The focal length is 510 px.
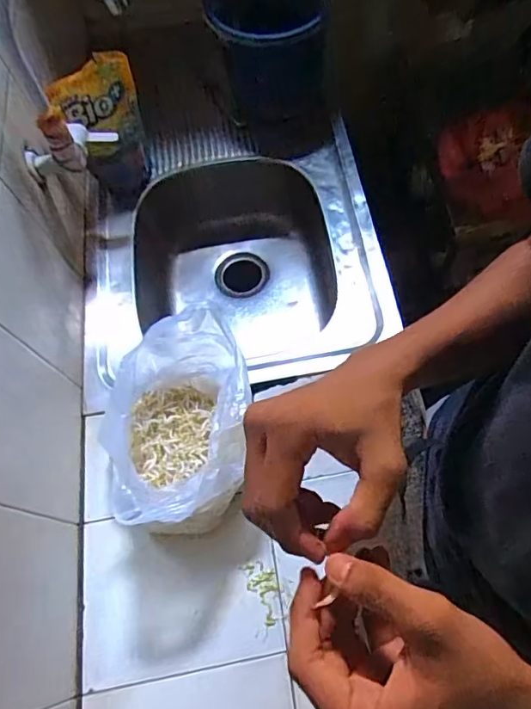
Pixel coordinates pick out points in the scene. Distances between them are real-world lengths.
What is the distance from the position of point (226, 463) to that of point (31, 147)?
55.5cm

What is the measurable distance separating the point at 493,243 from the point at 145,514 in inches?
35.22

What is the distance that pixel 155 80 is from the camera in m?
1.214

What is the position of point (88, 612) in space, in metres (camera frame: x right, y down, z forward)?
(-0.224, 0.332, 0.689)

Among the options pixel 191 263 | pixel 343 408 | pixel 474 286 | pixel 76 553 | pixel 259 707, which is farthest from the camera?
pixel 191 263

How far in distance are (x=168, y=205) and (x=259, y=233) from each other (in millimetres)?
216

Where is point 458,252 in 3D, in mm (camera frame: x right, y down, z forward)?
(424, -223, 1082)

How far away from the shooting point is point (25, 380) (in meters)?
0.702

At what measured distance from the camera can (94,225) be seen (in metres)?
0.949

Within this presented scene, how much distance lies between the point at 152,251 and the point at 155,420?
492 mm

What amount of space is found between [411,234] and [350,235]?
224 millimetres

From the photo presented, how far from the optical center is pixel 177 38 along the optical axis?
1.164 meters

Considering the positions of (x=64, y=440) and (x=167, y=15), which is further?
(x=167, y=15)

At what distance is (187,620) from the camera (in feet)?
2.161

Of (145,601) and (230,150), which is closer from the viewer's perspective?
(145,601)

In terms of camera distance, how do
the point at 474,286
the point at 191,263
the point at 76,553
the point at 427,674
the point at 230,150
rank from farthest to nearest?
the point at 191,263 → the point at 230,150 → the point at 76,553 → the point at 474,286 → the point at 427,674

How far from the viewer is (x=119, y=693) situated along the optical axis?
638mm

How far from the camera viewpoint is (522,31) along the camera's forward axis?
1022 mm

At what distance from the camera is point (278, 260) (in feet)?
3.524

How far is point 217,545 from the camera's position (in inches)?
27.14

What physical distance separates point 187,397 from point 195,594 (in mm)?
258

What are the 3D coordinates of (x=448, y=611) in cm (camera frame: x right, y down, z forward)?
(9.1, 12.7, 24.4)

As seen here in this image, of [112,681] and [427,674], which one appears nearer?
[427,674]
